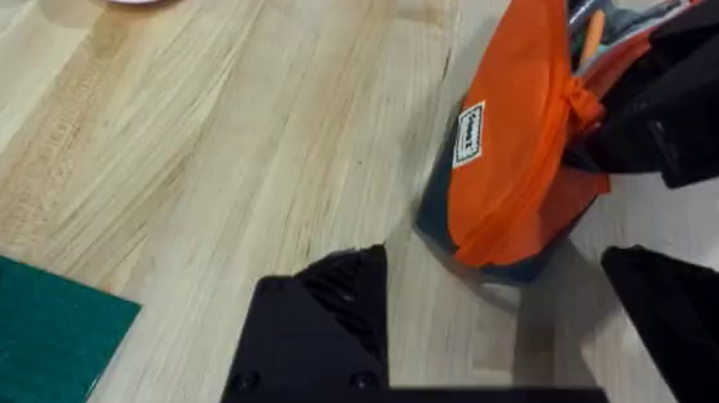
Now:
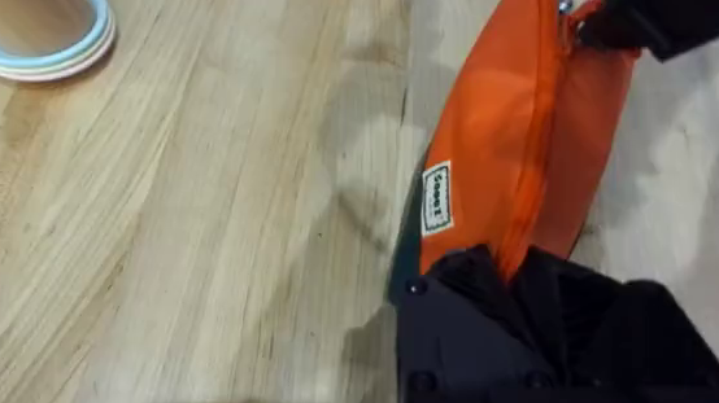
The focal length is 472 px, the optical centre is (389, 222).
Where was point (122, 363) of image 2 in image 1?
[177, 245]
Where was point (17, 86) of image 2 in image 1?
[107, 5]
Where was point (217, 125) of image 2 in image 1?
[277, 59]
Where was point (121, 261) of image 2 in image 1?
[183, 161]
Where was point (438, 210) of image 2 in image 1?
[469, 143]
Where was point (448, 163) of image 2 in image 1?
[482, 103]
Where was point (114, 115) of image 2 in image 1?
[188, 41]
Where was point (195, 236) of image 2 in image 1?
[249, 149]
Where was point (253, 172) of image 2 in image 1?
[305, 103]
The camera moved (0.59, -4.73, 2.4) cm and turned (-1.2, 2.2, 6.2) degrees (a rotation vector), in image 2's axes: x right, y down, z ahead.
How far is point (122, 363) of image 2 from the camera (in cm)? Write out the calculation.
In image 1: (177, 245)
Lens distortion: small
With the camera's turn undone = (177, 245) rotated by (1.2, -2.2, -6.2) degrees = (158, 260)
Disparity in y = 260 - 363 = -103 px
Pixels from centre = 260 - 222 = 38 px
Depth = (focal length · move down - pixels from centre · move ahead) / disparity = (472 · (-4.73) - 38 · 2.4) / (-103) = (-2232.56 - 91.2) / (-103) = -2323.76 / (-103) = 22.6 cm
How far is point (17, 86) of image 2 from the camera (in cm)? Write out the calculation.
In image 1: (107, 5)
Lens distortion: small
With the camera's turn undone = (107, 5) rotated by (1.2, -2.2, -6.2) degrees = (56, 21)
Disparity in y = 21 - 86 = -65 px
Pixels from centre = 21 - 222 = -201 px
Depth = (focal length · move down - pixels from centre · move ahead) / disparity = (472 · (-4.73) - (-201) · 2.4) / (-65) = (-2232.56 - (-482.4)) / (-65) = -1750.16 / (-65) = 26.9 cm
